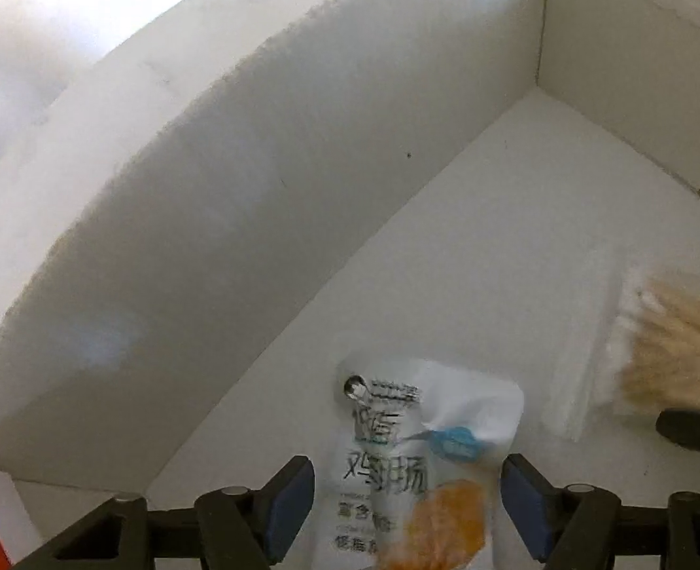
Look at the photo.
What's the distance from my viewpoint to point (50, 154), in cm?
around 30.5 centimetres
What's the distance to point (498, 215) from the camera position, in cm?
around 20.3 centimetres
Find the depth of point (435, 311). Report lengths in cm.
around 19.1 centimetres
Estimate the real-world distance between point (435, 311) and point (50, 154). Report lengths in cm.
around 30.3 centimetres
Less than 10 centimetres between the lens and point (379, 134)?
no
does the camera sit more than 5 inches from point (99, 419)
yes
